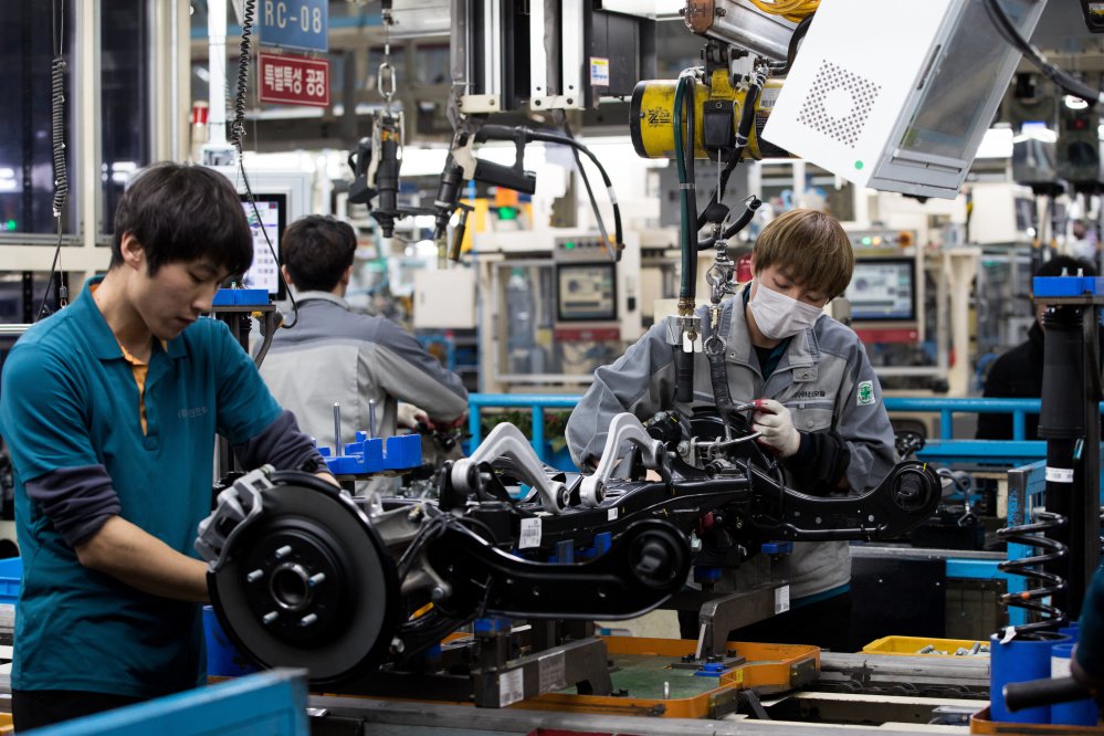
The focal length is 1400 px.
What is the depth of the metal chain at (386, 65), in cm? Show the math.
Edges: (388, 1), (388, 117)
Real size ≈ 36.4 cm
Size in the image = 117 - 1 = 116 px
Distance = focal length * real size / size in the image = 1400 * 36.4 / 116 = 439.3 cm
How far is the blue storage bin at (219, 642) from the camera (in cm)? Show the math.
Edges: (204, 608), (251, 673)
Real size ≈ 14.8 cm
Size in the image = sqrt((251 - 204)^2 + (673 - 608)^2) = 80 px
Distance = focal length * real size / size in the image = 1400 * 14.8 / 80 = 259.0 cm
